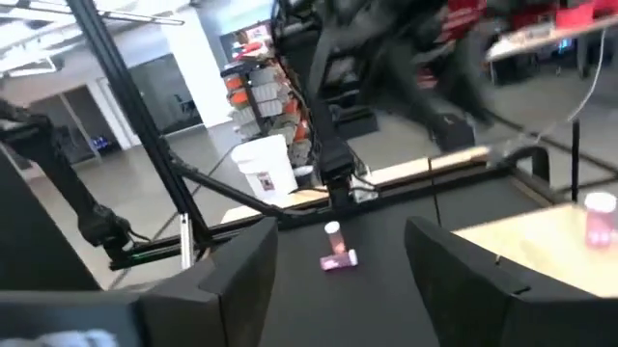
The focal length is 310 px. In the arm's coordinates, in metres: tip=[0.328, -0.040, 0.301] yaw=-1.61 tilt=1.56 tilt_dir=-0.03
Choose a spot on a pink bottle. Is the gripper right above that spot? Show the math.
Pink bottle: at (600, 201)
Where the gripper would land: below the image
Error right in the image ≈ 0.289 m
Error up in the image ≈ 0.242 m
Image right, in the arm's axes = (cos(yaw), sin(yaw)) = (cos(-1.61), sin(-1.61)) = (-0.039, -0.999)
Image up, in the arm's axes = (-sin(yaw), cos(yaw)) = (0.999, -0.039)
Move = error right × image right + error up × image up = 0.289 × (-0.039, -0.999) + 0.242 × (0.999, -0.039) = (0.230, -0.298) m
New position = tip + move = (0.328, -0.040) + (0.230, -0.298) = (0.558, -0.338) m
Distance to move = √(0.230² + (-0.298)²) = 0.376 m
Lined up (within 0.02 m)? 0.376 ≥ 0.02, so no
